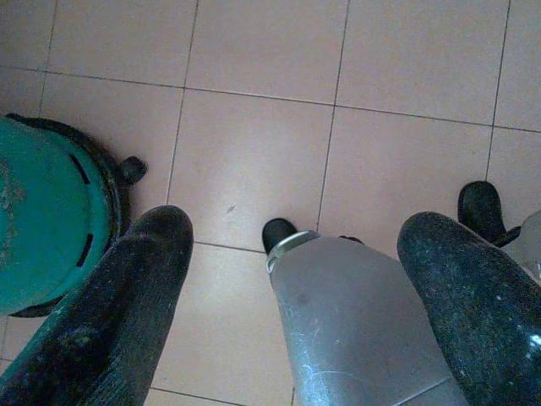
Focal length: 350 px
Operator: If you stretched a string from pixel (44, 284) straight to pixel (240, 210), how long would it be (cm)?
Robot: 31.8 centimetres.
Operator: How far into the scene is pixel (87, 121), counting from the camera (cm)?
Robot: 65.1 centimetres.
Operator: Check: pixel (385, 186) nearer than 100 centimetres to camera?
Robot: Yes.
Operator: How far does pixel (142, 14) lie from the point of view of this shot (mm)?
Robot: 648 millimetres.
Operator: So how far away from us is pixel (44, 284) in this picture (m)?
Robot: 0.433 metres.
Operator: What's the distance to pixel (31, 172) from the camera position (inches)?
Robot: 15.8 inches.
